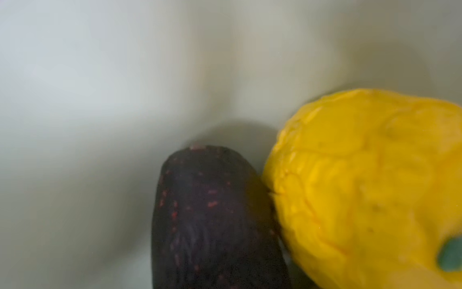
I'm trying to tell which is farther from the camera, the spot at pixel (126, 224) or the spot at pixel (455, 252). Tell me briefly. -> The spot at pixel (126, 224), I'd say.
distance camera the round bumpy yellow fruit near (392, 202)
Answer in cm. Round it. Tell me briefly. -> It's roughly 7 centimeters from the lens.
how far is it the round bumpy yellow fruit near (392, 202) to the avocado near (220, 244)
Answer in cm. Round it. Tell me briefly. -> ~5 centimeters
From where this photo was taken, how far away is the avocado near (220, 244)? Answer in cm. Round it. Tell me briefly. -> That's 8 centimeters.
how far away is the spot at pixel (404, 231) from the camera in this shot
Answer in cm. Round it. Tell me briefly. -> Roughly 7 centimeters from the viewpoint.
